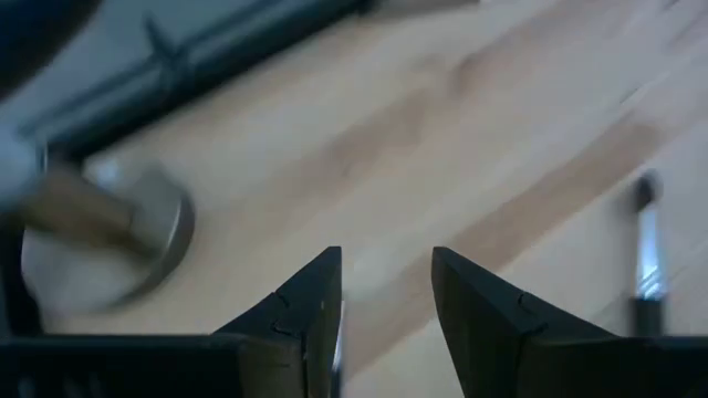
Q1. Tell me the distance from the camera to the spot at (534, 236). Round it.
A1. 20 cm.

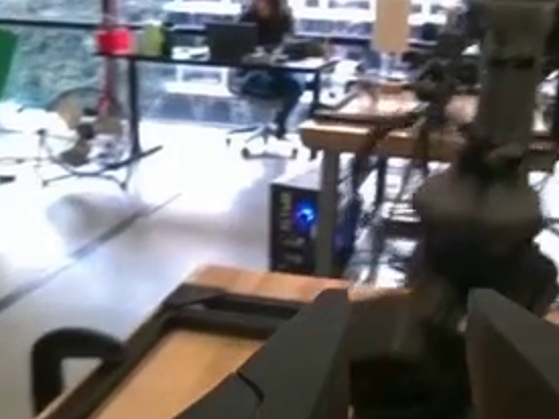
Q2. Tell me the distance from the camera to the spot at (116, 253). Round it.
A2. 320 cm.

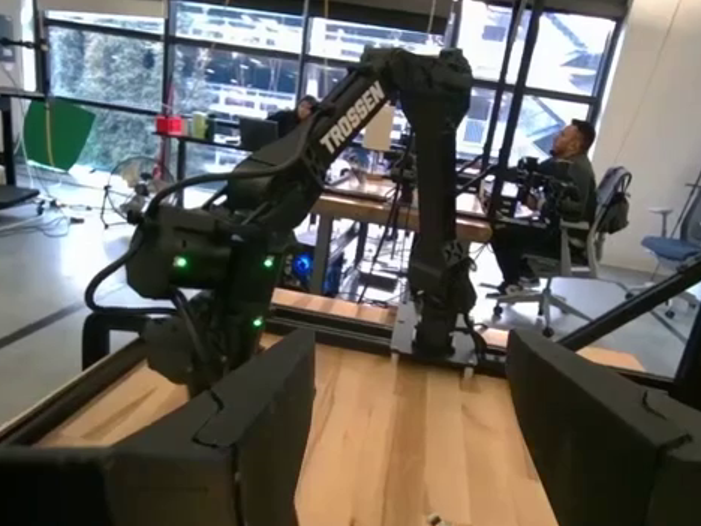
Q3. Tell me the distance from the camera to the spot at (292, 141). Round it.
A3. 47 cm.

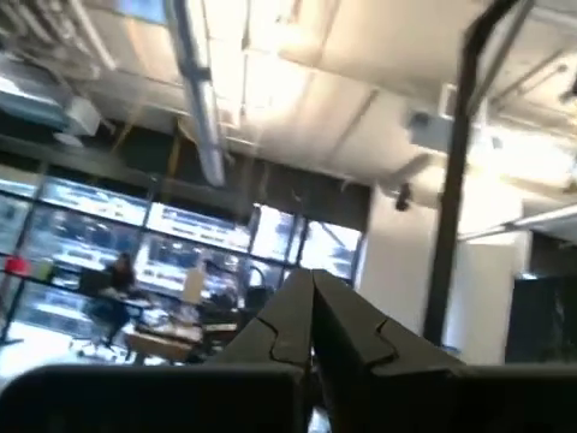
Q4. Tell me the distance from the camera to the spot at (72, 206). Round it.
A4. 452 cm.

